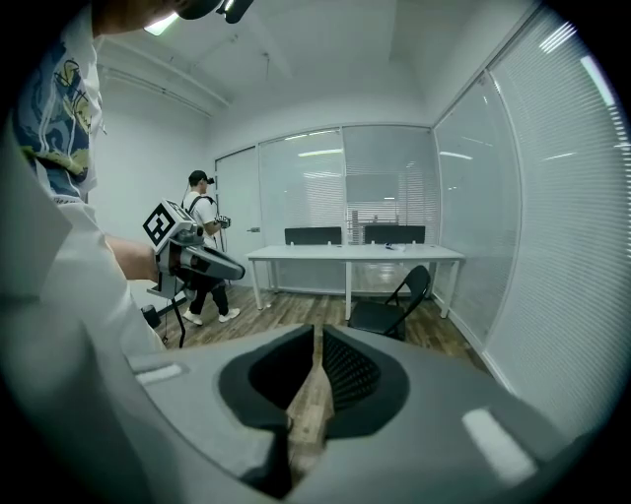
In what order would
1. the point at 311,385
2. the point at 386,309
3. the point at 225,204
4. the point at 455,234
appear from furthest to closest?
the point at 225,204
the point at 455,234
the point at 386,309
the point at 311,385

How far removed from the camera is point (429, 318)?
137.0cm

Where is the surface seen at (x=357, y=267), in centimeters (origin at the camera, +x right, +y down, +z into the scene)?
(54.7, 19.7, 200.7)

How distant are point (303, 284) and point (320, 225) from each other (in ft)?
3.061

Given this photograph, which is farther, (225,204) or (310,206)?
(225,204)

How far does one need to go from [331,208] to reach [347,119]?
1.270m

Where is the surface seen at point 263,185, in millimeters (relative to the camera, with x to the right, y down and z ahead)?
(-806, -1009, 2025)

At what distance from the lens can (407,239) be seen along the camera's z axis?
1725 millimetres

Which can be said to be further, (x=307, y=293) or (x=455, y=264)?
(x=307, y=293)

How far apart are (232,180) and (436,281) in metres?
3.488

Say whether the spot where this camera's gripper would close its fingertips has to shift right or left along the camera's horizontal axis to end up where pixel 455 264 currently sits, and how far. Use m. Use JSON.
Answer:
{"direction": "right", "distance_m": 1.391}

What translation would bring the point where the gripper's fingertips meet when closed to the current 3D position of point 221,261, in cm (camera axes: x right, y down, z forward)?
(-15.6, -3.9, 11.9)

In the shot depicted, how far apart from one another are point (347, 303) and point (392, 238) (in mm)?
997

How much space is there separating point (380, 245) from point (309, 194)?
1.145 metres

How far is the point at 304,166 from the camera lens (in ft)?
6.054

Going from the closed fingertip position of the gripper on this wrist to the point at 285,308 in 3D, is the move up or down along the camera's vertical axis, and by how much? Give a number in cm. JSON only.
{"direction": "down", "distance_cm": 67.6}

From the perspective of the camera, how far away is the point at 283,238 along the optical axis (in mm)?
2123

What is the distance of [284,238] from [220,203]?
1.418 metres

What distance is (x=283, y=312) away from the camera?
176.5 centimetres

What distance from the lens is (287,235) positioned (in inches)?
81.73

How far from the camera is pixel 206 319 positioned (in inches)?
60.08

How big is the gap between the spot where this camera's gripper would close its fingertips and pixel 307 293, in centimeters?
220.2

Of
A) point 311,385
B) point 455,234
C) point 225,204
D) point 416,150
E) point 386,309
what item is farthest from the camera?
point 225,204

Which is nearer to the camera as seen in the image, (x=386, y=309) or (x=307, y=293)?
(x=386, y=309)

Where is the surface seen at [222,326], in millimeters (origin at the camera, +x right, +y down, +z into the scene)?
(-1106, 851, 1442)

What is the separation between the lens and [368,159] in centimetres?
165.0

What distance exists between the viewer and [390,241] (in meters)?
1.779
